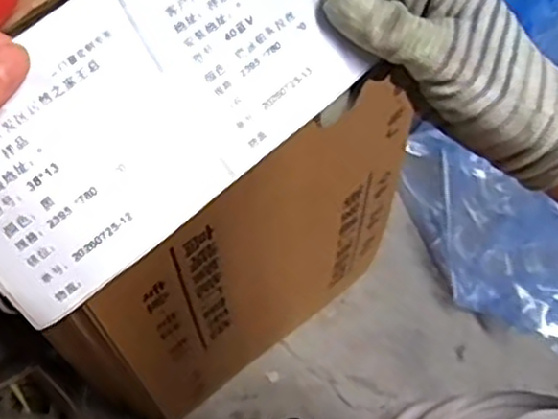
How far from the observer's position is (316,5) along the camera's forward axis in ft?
1.004

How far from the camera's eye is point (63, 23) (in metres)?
0.254

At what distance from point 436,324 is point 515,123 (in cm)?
121.8

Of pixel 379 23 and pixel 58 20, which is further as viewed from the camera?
pixel 379 23

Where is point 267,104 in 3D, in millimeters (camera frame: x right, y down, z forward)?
(-5, -46, 306)

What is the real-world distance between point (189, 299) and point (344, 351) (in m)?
0.656

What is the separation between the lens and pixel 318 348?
1.442 m

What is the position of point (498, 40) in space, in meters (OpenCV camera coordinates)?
(0.091, -0.072, 0.308)

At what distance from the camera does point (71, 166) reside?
268 millimetres

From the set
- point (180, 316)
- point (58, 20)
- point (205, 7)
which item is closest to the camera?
point (58, 20)

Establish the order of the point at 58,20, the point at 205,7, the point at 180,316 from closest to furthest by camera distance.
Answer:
the point at 58,20
the point at 205,7
the point at 180,316

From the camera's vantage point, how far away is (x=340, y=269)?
4.054 feet

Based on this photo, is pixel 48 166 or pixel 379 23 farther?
pixel 379 23

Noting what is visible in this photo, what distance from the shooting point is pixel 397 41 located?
301 millimetres

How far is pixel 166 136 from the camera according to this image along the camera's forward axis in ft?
0.940

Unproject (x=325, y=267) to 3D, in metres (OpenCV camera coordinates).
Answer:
(0.069, 0.090, 1.181)

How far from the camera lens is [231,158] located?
30.1 cm

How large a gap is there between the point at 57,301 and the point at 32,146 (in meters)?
0.063

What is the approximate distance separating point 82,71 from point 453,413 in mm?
367

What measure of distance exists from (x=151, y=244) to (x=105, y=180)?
3.3 centimetres

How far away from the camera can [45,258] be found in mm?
271

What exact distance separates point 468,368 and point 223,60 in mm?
1291
